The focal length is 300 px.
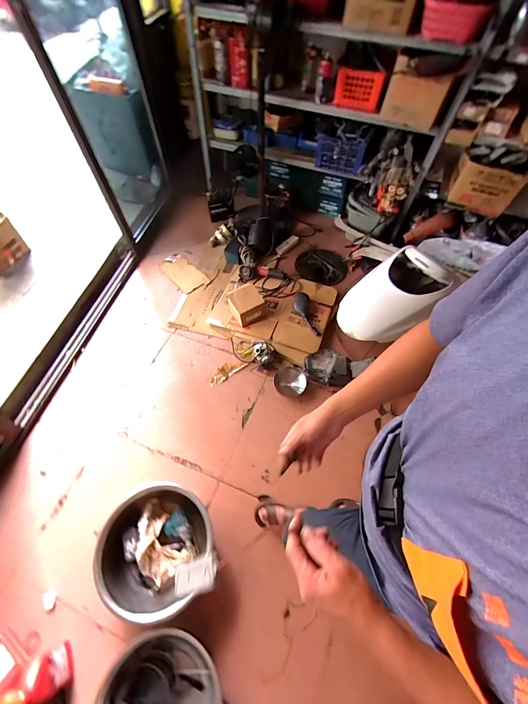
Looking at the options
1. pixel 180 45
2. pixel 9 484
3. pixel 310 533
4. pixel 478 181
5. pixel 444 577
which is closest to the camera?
pixel 444 577

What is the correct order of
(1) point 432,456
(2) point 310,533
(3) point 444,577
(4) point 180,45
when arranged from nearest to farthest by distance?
1. (3) point 444,577
2. (1) point 432,456
3. (2) point 310,533
4. (4) point 180,45

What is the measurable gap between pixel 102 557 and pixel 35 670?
0.965 feet

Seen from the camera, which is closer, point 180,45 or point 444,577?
point 444,577

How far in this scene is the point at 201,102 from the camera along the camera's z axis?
169.2cm

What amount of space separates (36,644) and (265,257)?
1.980 metres

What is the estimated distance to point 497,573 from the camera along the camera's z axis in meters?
0.196

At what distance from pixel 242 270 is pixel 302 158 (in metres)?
0.757

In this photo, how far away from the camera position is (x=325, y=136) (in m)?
1.602

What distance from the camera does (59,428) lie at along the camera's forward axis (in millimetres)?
1348

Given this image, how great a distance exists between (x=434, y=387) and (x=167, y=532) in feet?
3.887

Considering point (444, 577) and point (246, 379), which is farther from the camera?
point (246, 379)

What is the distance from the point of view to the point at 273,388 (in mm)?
1466

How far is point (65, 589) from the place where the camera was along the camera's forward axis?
42.84 inches

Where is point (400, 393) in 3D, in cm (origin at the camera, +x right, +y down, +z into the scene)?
(24.0, 7.2, 51.6)

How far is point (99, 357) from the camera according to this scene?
5.139ft

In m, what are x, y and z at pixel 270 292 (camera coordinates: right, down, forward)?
(0.036, -0.343, 1.695)

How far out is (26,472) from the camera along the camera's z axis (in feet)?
4.052

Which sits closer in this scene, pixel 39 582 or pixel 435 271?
pixel 39 582

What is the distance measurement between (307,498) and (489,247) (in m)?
1.614

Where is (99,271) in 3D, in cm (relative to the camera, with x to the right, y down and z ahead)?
(-100.2, -48.8, 179.6)

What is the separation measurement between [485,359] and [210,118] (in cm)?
212.8

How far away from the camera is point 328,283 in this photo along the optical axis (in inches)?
71.78
